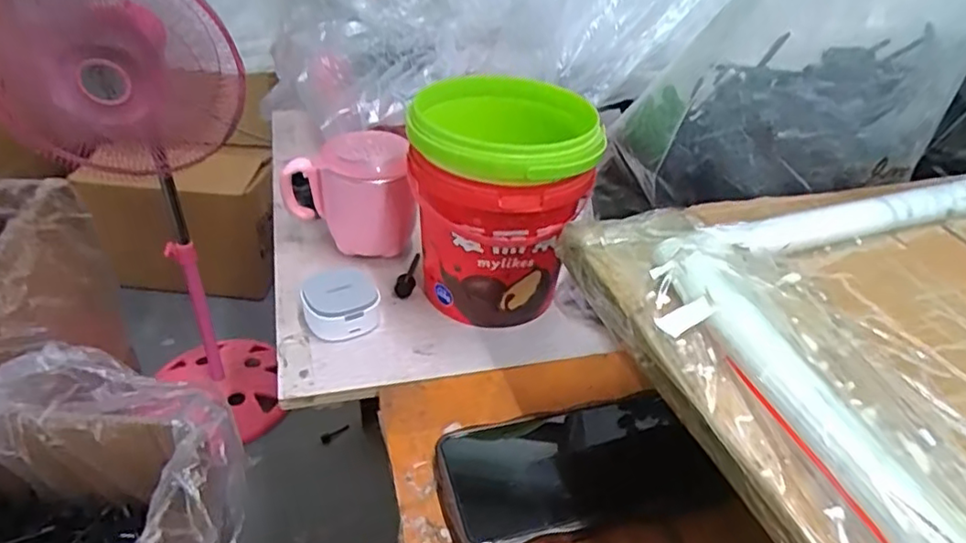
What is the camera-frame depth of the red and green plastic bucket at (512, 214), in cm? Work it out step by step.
Edge pixels: (506, 76), (506, 327)
True size parallel to the image plane: about 19.0 cm
Size in pixels = 327 - 76 = 251 px
Focal length: about 630 px
Depth = focal length * true size / size in pixels = 630 * 19.0 / 251 = 47.7 cm
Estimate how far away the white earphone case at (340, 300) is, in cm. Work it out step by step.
Edge pixels: (300, 299), (380, 299)
True size parallel to the image plane: about 6.0 cm
Size in pixels = 380 - 300 = 80 px
Depth = focal length * true size / size in pixels = 630 * 6.0 / 80 = 47.2 cm
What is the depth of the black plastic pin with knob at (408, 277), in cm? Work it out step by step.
Edge pixels: (420, 253), (398, 298)
True size parallel to the image plane: about 4.1 cm
Size in pixels = sqrt((420 - 398)^2 + (298 - 253)^2) = 50 px
Depth = focal length * true size / size in pixels = 630 * 4.1 / 50 = 51.7 cm
